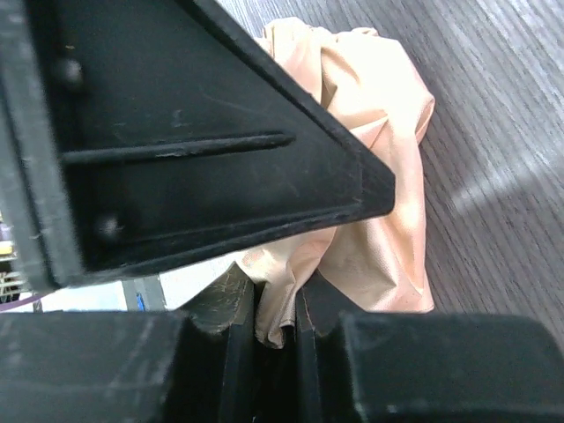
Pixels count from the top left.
Point (300, 280) is at a depth of 10.0 cm.
The scene depth at point (548, 64) is 10.3 cm.
Out of point (139, 178) and point (389, 95), the one further from the camera is point (389, 95).
The photo places point (530, 29) at a depth of 10.6 cm.
